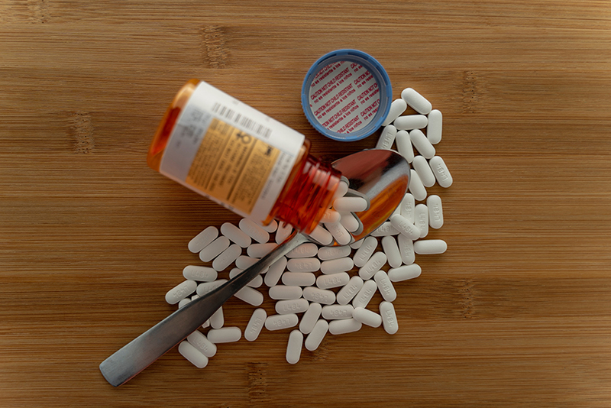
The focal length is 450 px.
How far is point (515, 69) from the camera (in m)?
0.23
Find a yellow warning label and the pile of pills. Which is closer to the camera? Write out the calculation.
Yellow warning label: at (231, 166), depth ≈ 17.4 cm
Pile of pills: at (324, 267), depth ≈ 23.0 cm
Compare the depths: 17.4 < 23.0
Answer: yellow warning label
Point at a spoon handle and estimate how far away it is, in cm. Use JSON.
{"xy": [184, 321], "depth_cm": 21.8}
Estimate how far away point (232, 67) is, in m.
0.22
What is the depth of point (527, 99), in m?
0.24
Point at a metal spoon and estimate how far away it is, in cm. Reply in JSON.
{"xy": [187, 318], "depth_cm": 21.8}
